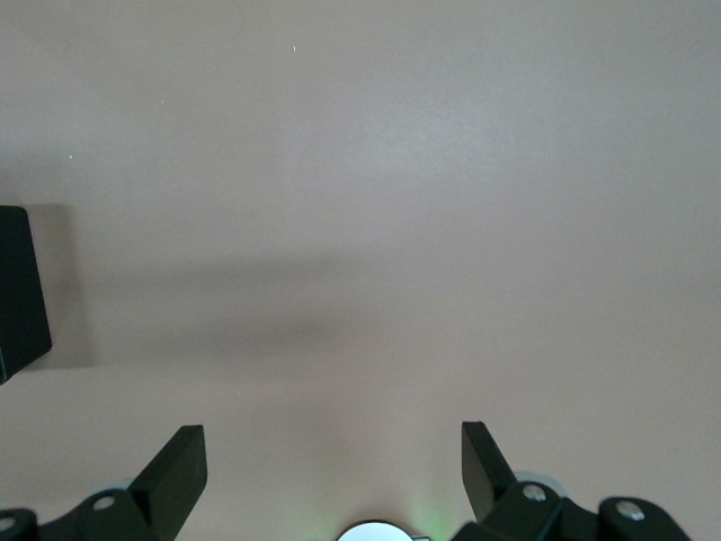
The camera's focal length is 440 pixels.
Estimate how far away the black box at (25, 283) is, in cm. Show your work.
Real size ≈ 21.8 cm
Edge pixels: (25, 212), (25, 365)
Apparent size = 365 − 212 = 153 px
Depth = focal length × real size ÷ apparent size = 440 × 21.8 ÷ 153 = 62.7 cm
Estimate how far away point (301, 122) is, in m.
0.61
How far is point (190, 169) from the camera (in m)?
0.62
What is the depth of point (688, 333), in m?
0.66
